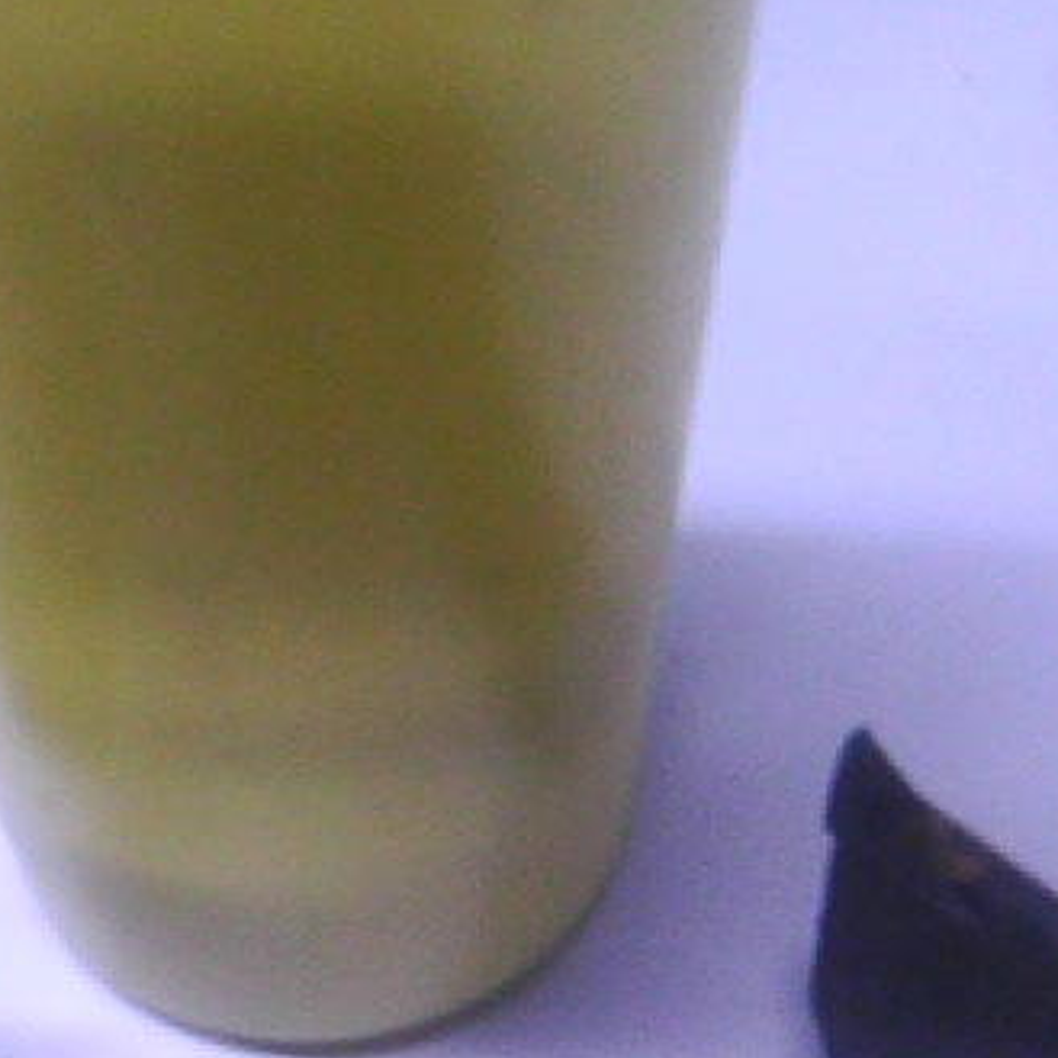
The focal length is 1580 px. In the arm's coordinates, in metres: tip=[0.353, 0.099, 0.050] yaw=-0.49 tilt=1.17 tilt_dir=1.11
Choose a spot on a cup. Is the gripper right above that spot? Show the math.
Cup: at (210, 143)
Where the gripper would land: (352, 925)
Gap right in the image ≈ -0.001 m
Gap up in the image ≈ -0.005 m, after correcting for the viewing angle (in raw pixels, the point is above the landing spot)
Image right, in the arm's axes = (cos(yaw), sin(yaw)) = (cos(-0.49), sin(-0.49)) = (0.882, -0.471)
Image up, in the arm's axes = (-sin(yaw), cos(yaw)) = (0.471, 0.882)
Move = gap right · image right + gap up · image up = -0.001 · (0.882, -0.471) + (-0.005) · (0.471, 0.882) = (-0.003, -0.004) m
New position = tip + move = (0.353, 0.099) + (-0.003, -0.004) = (0.350, 0.095) m
Distance to move = √((-0.003)² + (-0.004)²) = 0.005 m
Lined up (within 0.02 m)? 0.005 < 0.02, so yes
